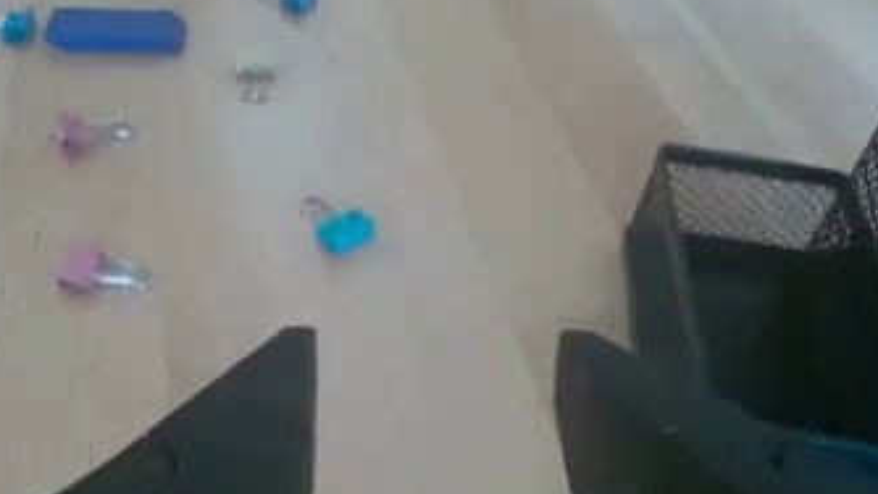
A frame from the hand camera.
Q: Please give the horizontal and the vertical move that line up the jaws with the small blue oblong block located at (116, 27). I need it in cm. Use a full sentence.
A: To center the small blue oblong block located at (116, 27) on the tool axis, the gripper moves 10.2 cm to the left and 1.8 cm up.
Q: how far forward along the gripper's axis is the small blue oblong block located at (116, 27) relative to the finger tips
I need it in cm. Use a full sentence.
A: Along where the gripper points, the separation between its tips and the small blue oblong block located at (116, 27) is 22.8 cm.
